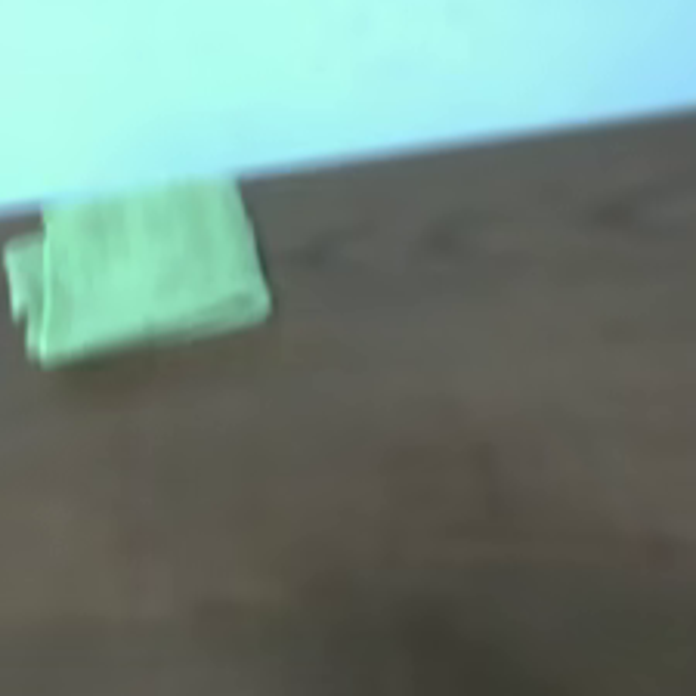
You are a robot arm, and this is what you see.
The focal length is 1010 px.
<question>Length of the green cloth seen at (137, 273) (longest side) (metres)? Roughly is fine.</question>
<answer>0.16 m</answer>
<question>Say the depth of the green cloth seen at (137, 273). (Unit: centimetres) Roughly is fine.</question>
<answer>63 cm</answer>
